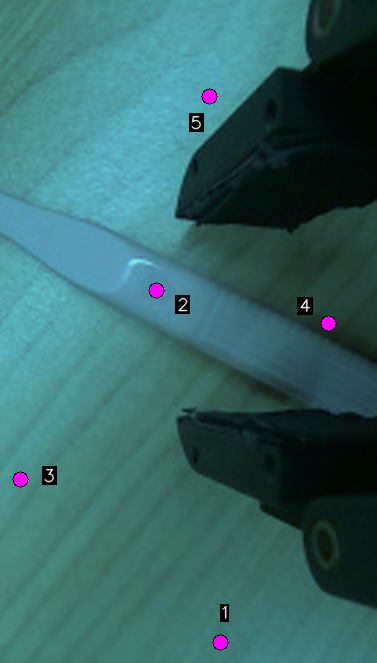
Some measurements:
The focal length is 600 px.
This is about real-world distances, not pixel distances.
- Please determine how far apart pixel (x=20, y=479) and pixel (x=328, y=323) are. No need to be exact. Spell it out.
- sixty-eight millimetres
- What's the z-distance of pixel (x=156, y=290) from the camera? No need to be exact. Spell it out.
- one hundred seventeen millimetres
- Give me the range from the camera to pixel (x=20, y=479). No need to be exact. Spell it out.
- one hundred seventeen millimetres
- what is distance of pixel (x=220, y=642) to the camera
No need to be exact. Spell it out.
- one hundred seventeen millimetres
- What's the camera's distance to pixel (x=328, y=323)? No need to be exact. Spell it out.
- one hundred seventeen millimetres
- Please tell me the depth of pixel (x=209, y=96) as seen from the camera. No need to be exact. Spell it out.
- one hundred seventeen millimetres
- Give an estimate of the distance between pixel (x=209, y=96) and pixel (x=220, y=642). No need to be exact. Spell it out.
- one hundred eight millimetres
